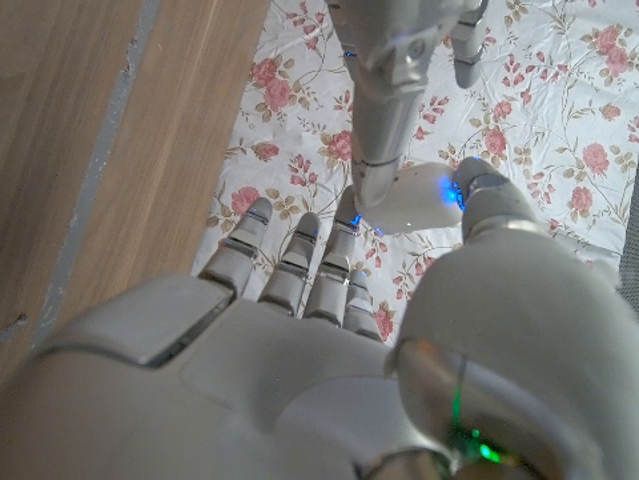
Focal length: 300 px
What's the distance from my viewpoint to the point at (192, 42)? [m]
Answer:
Looks like 0.401 metres.
Along the optical axis, what's the offset from the point at (161, 128) to the point at (288, 140)? [m]
Answer:
0.202 metres, approximately.
Compare the depth of the point at (144, 212) and the point at (618, 100); which is closer to the camera?
Answer:
The closer one is the point at (144, 212).
